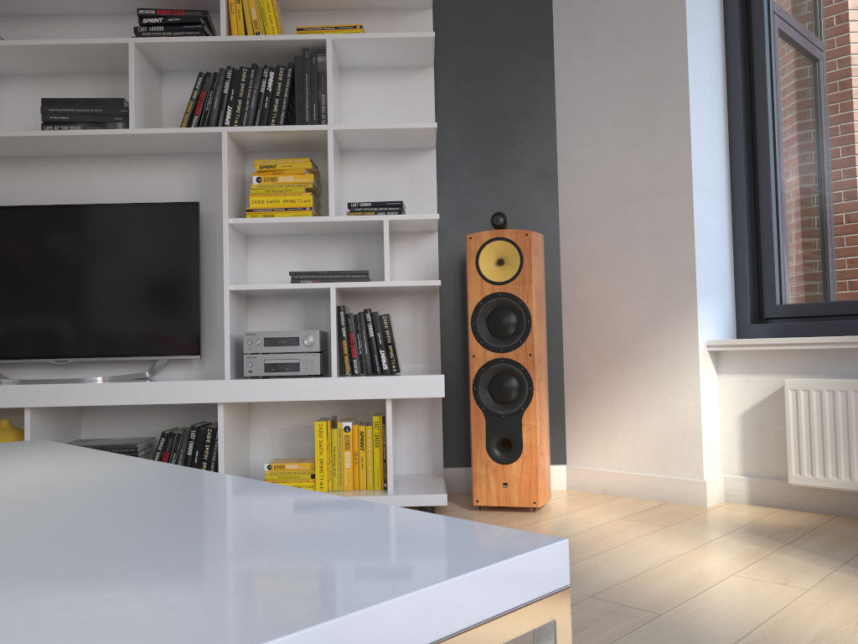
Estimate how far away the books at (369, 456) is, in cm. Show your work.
Edge pixels: (369, 422), (370, 490)
True span: about 25.5 cm
Apparent span = sqrt((370 - 369)^2 + (490 - 422)^2) = 68 px
Focal length: about 740 px
Depth = focal length * true span / apparent span = 740 * 25.5 / 68 = 277.5 cm
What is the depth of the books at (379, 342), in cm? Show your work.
Edge pixels: (373, 310), (387, 374)
True span: about 25.8 cm
Apparent span = sqrt((387 - 373)^2 + (374 - 310)^2) = 66 px
Depth = focal length * true span / apparent span = 740 * 25.8 / 66 = 289.3 cm
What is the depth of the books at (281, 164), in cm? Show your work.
Edge pixels: (254, 164), (315, 164)
True span: about 24.8 cm
Apparent span = 315 - 254 = 61 px
Depth = focal length * true span / apparent span = 740 * 24.8 / 61 = 300.9 cm
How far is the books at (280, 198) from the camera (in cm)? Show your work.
Edge pixels: (249, 201), (318, 198)
True span: about 27.7 cm
Apparent span = sqrt((318 - 249)^2 + (201 - 198)^2) = 69 px
Depth = focal length * true span / apparent span = 740 * 27.7 / 69 = 297.1 cm
